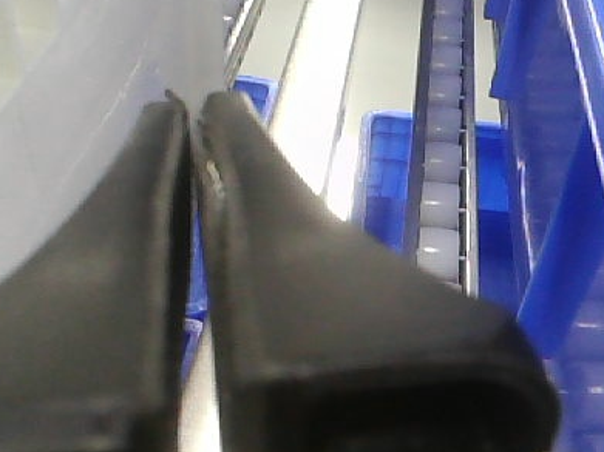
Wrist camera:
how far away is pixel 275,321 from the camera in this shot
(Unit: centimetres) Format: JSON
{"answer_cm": 6.4}
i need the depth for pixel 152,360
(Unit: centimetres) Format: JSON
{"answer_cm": 6.3}
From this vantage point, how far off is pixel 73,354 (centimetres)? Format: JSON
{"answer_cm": 6.3}
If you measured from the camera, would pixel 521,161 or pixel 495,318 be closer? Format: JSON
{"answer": "pixel 495,318"}
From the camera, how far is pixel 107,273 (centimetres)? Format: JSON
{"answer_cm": 7.7}
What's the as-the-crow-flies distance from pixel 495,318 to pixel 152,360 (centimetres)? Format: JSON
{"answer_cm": 2.8}
